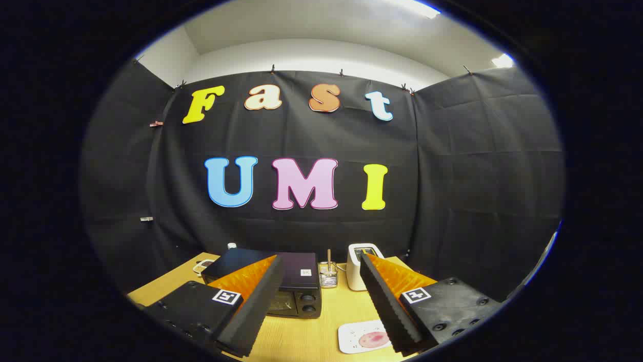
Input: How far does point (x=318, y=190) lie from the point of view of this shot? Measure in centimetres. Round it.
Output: 95cm
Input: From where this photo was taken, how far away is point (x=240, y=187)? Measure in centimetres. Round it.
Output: 88cm
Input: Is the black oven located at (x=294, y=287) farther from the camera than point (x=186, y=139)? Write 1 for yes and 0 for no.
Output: 0
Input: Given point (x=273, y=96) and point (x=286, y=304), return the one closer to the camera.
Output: point (x=286, y=304)
